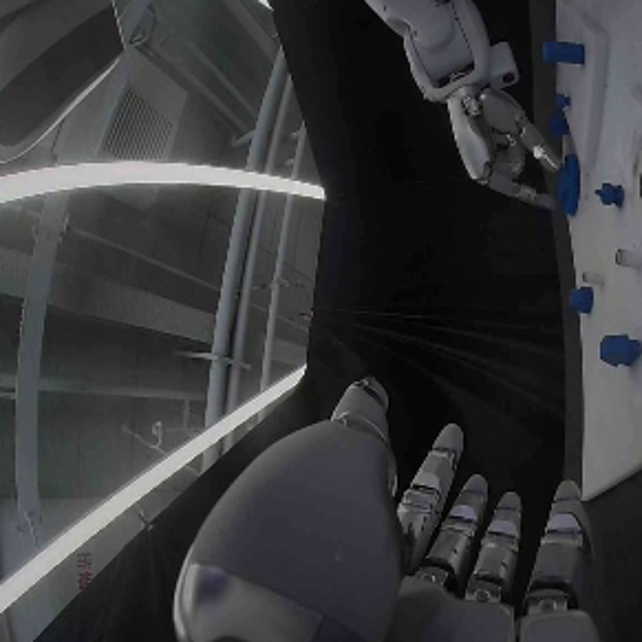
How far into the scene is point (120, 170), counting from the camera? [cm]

About 114.8 cm from the camera.

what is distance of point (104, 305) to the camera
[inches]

Its depth is about 66.6 in.

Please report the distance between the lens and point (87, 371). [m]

It's 1.741 m away.

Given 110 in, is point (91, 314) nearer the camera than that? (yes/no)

yes

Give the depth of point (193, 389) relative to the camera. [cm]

It's roughly 249.1 cm from the lens.

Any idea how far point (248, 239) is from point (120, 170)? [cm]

Approximately 147.3 cm.

